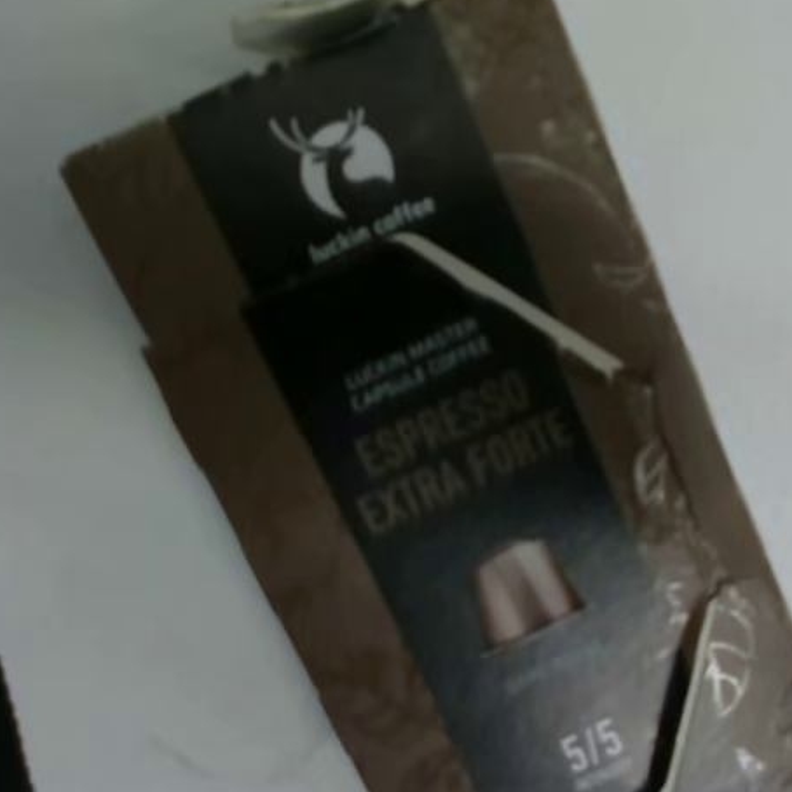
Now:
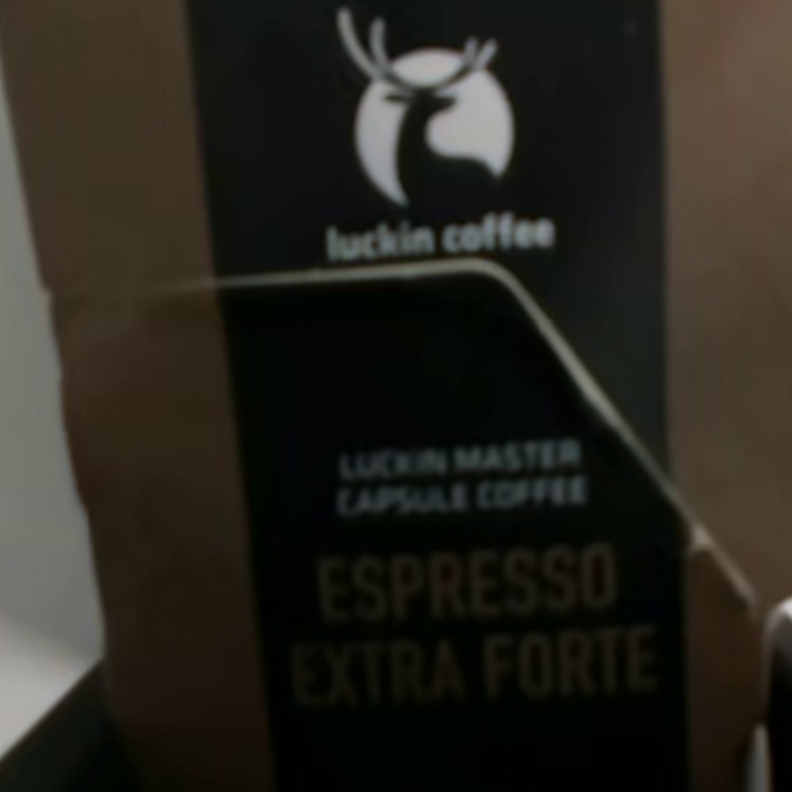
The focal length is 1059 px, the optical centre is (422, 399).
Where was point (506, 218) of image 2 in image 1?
[405, 204]
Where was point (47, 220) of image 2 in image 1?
[137, 265]
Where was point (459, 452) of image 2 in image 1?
[410, 348]
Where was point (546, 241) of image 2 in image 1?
[431, 208]
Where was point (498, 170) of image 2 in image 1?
[390, 178]
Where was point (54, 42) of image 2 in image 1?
[121, 161]
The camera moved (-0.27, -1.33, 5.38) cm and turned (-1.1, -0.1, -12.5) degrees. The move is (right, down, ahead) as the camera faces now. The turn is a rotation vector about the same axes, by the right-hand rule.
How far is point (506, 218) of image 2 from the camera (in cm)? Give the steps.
In image 1: (405, 204)
Lens distortion: small
Corrected for the turn = (405, 204) rotated by (1.1, 0.1, 12.5) degrees = (452, 184)
Parallax in x = 452 - 506 = -54 px
Pixels from centre = 452 - 422 = 30 px
Depth = (focal length · move right - pixels from centre · move ahead) / parallax = (1059 · (-0.27) - 30 · 5.38) / (-54) = (-285.93 - 161.4) / (-54) = -447.33 / (-54) = 8.3 cm
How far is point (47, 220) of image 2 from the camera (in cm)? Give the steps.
In image 1: (137, 265)
Lens distortion: small
Corrected for the turn = (137, 265) rotated by (1.1, 0.1, 12.5) degrees = (176, 186)
Parallax in x = 176 - 47 = 129 px
Pixels from centre = 176 - 422 = -246 px
Depth = (focal length · move right - pixels from centre · move ahead) / parallax = (1059 · (-0.27) - (-246) · 5.38) / 129 = (-285.93 - (-1323.48)) / 129 = 1037.55 / 129 = 8.0 cm
